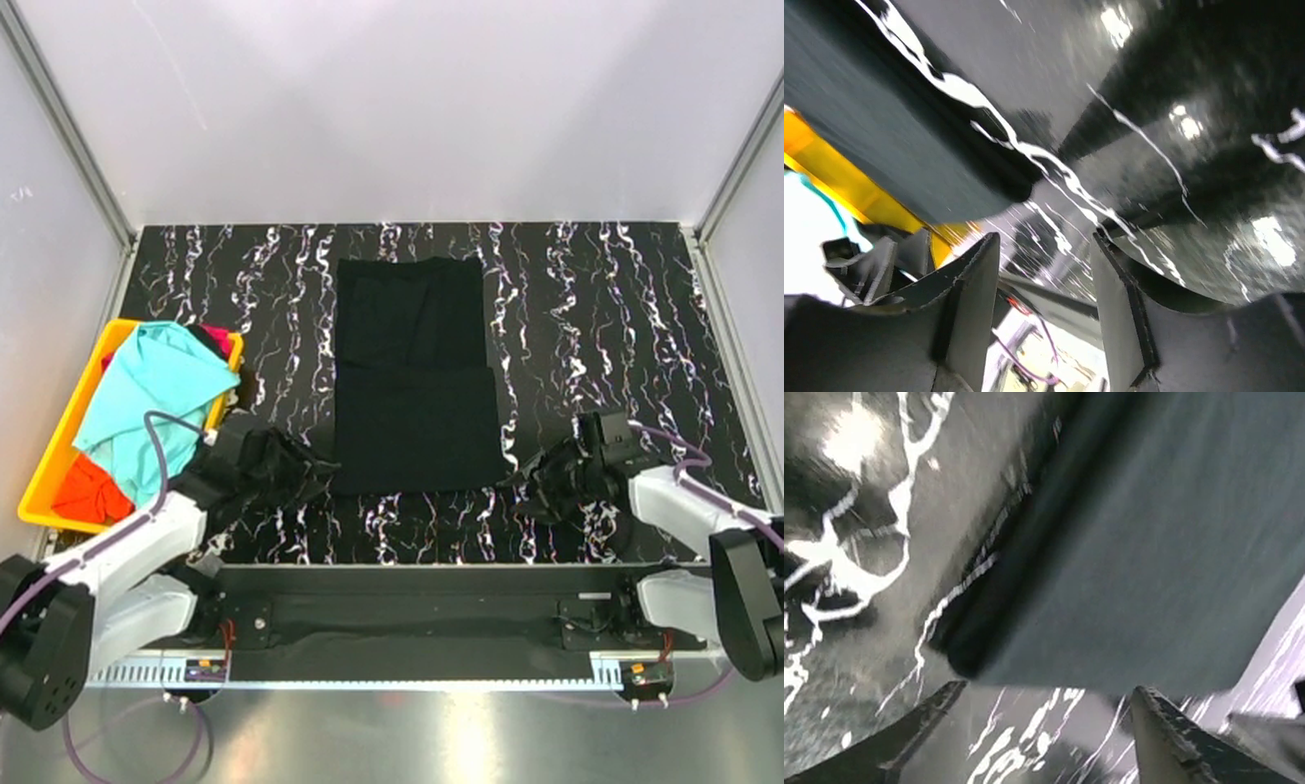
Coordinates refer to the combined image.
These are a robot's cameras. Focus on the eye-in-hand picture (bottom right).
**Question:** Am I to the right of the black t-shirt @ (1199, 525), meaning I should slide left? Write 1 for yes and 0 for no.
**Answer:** 0

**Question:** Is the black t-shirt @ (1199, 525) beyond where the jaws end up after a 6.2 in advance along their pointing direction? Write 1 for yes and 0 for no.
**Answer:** 0

